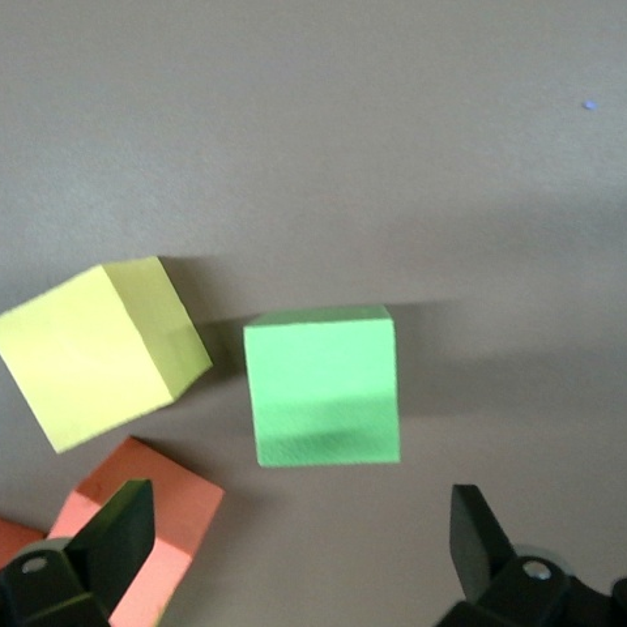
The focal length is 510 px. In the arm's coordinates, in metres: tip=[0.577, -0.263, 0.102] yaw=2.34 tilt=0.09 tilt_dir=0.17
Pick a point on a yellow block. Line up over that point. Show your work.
Yellow block: at (97, 350)
Going straight down, the gripper lands at: (315, 448)
Error right in the picture ≈ -0.091 m
Error up in the picture ≈ 0.042 m
Picture right, in the arm's axes = (cos(yaw), sin(yaw)) = (cos(2.34), sin(2.34)) = (-0.696, 0.718)
Picture up, in the arm's axes = (-sin(yaw), cos(yaw)) = (-0.718, -0.696)
Move = error right × picture right + error up × picture up = -0.091 × (-0.696, 0.718) + 0.042 × (-0.718, -0.696) = (0.033, -0.095) m
New position = tip + move = (0.577, -0.263) + (0.033, -0.095) = (0.610, -0.358) m
Distance to move = √(0.033² + (-0.095)²) = 0.101 m
Lined up already (within 0.02 m)? 0.101 ≥ 0.02, so no
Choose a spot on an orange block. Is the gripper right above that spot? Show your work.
Orange block: at (186, 504)
Going straight down, the gripper lands at: (315, 448)
Error right in the picture ≈ -0.071 m
Error up in the picture ≈ -0.046 m
Picture right, in the arm's axes = (cos(yaw), sin(yaw)) = (cos(2.34), sin(2.34)) = (-0.696, 0.718)
Picture up, in the arm's axes = (-sin(yaw), cos(yaw)) = (-0.718, -0.696)
Move = error right × picture right + error up × picture up = -0.071 × (-0.696, 0.718) + (-0.046) × (-0.718, -0.696) = (0.082, -0.019) m
New position = tip + move = (0.577, -0.263) + (0.082, -0.019) = (0.659, -0.282) m
Distance to move = √(0.082² + (-0.019)²) = 0.084 m
Lined up (within 0.02 m)? 0.084 ≥ 0.02, so no
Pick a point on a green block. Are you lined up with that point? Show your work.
Green block: at (320, 387)
Going straight down, the gripper lands at: (315, 448)
Error right in the picture ≈ 0.002 m
Error up in the picture ≈ 0.027 m
Picture right, in the arm's axes = (cos(yaw), sin(yaw)) = (cos(2.34), sin(2.34)) = (-0.696, 0.718)
Picture up, in the arm's axes = (-sin(yaw), cos(yaw)) = (-0.718, -0.696)
Move = error right × picture right + error up × picture up = 0.002 × (-0.696, 0.718) + 0.027 × (-0.718, -0.696) = (-0.021, -0.017) m
New position = tip + move = (0.577, -0.263) + (-0.021, -0.017) = (0.556, -0.280) m
Distance to move = √((-0.021)² + (-0.017)²) = 0.027 m
Lined up (within 0.02 m)? 0.027 ≥ 0.02, so no
